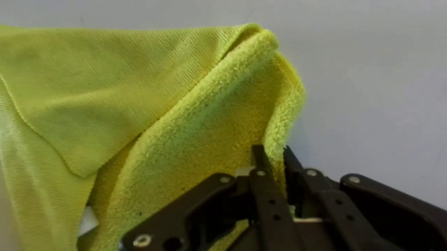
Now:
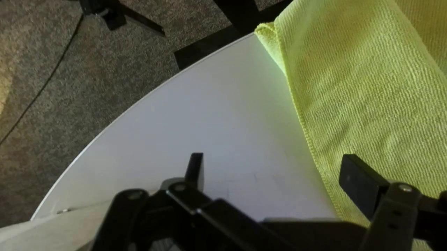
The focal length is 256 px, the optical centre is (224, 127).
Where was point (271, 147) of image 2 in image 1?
out of view
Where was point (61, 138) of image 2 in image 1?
out of view
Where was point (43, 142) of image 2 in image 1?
out of view
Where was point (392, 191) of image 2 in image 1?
on the gripper
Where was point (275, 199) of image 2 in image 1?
out of view
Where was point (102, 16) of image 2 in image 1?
out of view
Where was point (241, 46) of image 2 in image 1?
out of view
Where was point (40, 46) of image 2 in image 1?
out of view
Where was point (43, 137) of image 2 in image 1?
out of view
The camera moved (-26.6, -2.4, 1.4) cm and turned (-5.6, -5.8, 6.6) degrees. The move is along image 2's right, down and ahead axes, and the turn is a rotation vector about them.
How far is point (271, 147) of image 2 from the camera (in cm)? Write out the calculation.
Same point in image 1: out of view, so can't triangulate
Depth by eye ≈ 24.4 cm
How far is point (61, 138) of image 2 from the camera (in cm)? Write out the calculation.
Same point in image 1: out of view, so can't triangulate
Depth by eye ≈ 132.6 cm
